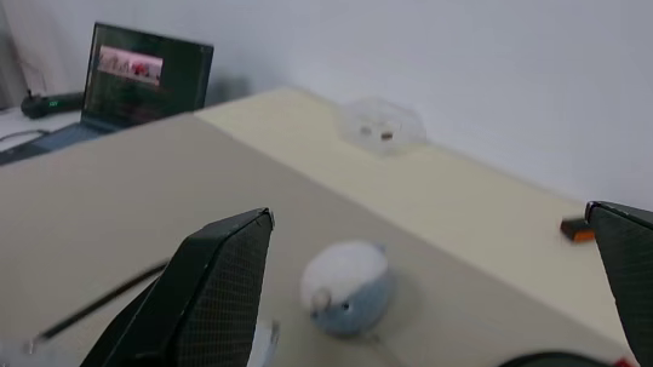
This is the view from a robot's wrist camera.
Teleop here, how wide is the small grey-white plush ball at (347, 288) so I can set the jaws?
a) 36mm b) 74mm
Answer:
b
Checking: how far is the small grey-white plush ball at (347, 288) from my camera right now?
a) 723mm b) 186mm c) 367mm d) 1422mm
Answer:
c
